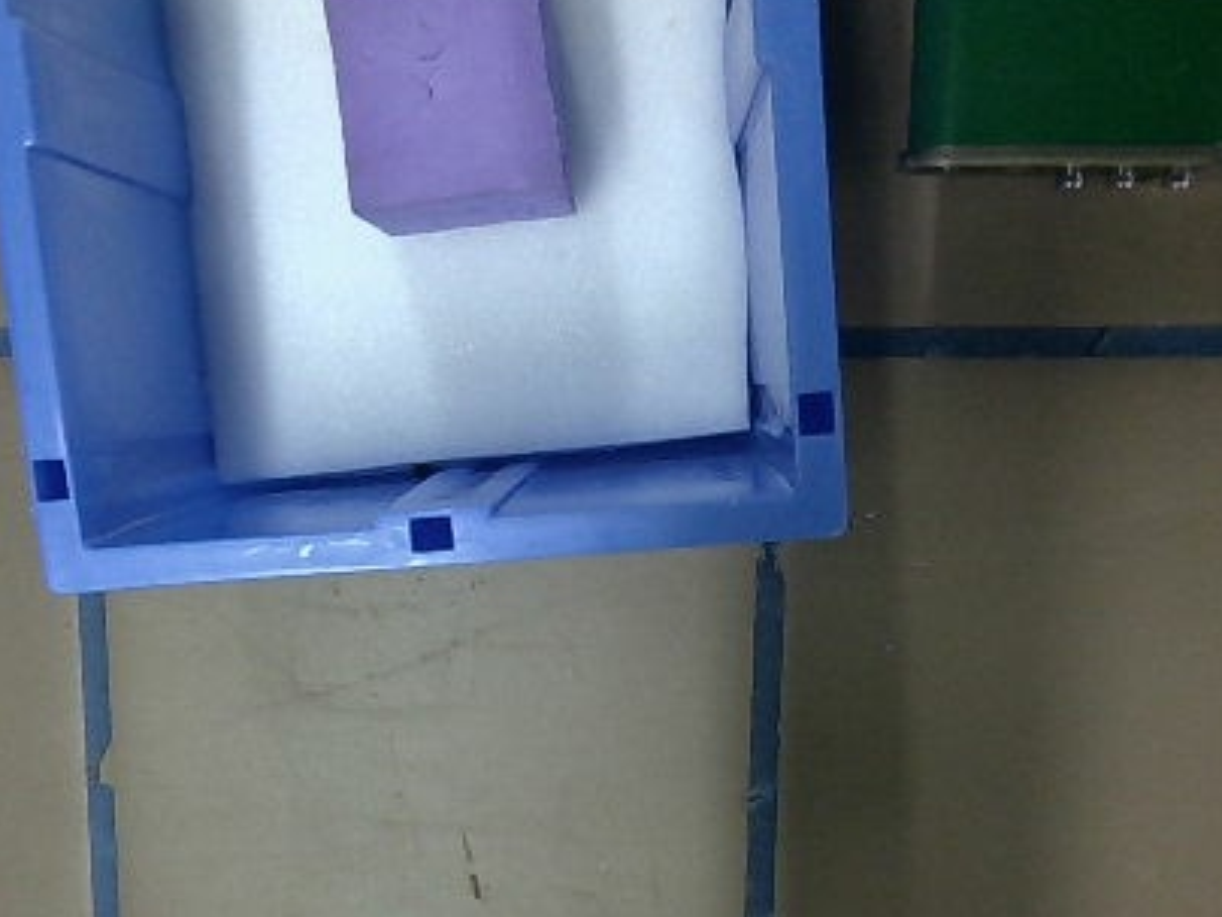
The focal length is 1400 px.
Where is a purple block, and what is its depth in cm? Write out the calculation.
Location: (446, 55)
Endpoints: (341, 112), (554, 83)
Apparent size = √((554 − 341)² + (112 − 83)²) = 215 px
Physical size ≈ 5.8 cm
Depth = focal length × physical size ÷ apparent size = 1400 × 5.8 ÷ 215 = 37.8 cm
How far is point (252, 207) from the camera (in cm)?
44.1
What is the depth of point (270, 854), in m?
0.52
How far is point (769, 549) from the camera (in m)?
0.48
